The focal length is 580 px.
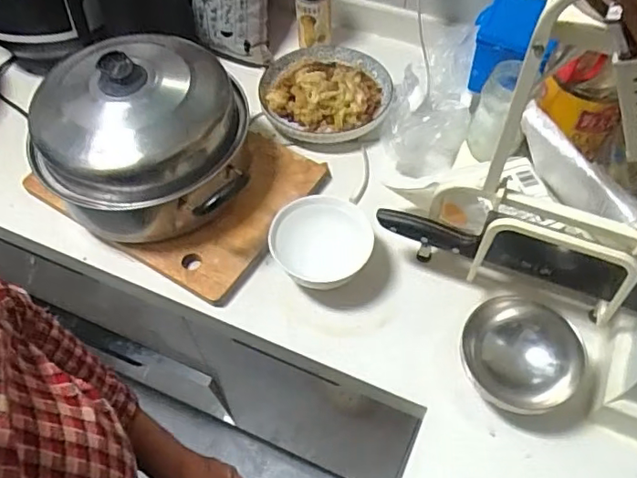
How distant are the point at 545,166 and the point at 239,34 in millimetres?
507

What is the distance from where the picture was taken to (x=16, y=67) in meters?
0.93

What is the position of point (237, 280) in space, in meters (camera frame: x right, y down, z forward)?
(-0.098, 0.050, 0.699)

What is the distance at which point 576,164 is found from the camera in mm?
600

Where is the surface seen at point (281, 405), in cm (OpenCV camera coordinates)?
(-8.4, 37.7, 130.3)

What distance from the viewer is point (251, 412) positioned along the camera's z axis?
51.63 inches

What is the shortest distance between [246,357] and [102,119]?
78.0 centimetres

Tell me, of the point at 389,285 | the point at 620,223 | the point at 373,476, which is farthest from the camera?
the point at 373,476

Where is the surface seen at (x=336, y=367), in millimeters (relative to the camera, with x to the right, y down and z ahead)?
(20, 146, 656)

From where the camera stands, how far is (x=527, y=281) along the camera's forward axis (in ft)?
2.29

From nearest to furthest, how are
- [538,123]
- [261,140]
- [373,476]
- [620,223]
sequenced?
[620,223]
[538,123]
[261,140]
[373,476]

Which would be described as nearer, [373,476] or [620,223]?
[620,223]

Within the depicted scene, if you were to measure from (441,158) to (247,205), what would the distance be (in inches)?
11.05

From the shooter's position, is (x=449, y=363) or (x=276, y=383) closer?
(x=449, y=363)

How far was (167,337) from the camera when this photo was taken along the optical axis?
1.04 meters

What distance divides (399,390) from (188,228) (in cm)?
33.8

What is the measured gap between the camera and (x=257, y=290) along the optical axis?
0.71 metres

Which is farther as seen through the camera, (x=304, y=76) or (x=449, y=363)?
(x=304, y=76)

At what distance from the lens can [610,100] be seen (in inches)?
25.31

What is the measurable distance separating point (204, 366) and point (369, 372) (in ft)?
1.55

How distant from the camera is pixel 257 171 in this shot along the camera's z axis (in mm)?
798

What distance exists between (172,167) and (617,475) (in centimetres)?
57.0

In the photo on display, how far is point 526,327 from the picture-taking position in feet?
2.04
